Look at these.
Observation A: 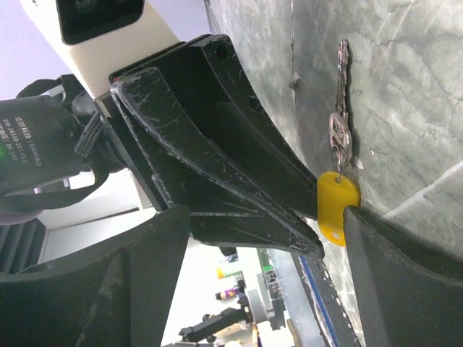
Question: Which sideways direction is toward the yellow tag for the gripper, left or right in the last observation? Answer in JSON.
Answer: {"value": "right"}

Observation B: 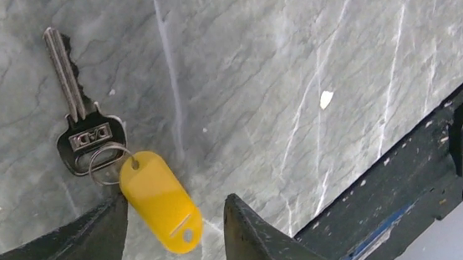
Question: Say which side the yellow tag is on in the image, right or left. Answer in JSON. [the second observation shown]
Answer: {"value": "left"}

